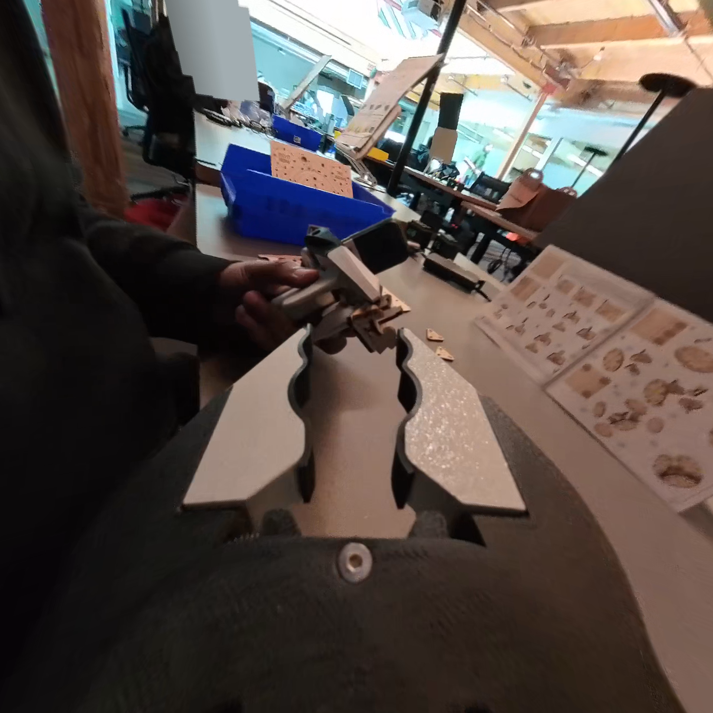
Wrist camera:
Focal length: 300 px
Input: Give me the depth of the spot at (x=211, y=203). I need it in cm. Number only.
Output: 58.3
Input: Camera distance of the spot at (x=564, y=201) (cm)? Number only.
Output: 208.7
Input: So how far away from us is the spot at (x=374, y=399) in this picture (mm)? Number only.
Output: 299
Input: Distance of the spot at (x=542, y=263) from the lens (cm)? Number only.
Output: 49.3
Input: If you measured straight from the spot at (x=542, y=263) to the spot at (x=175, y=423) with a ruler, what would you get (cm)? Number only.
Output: 55.7
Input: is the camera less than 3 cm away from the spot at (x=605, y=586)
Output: No.
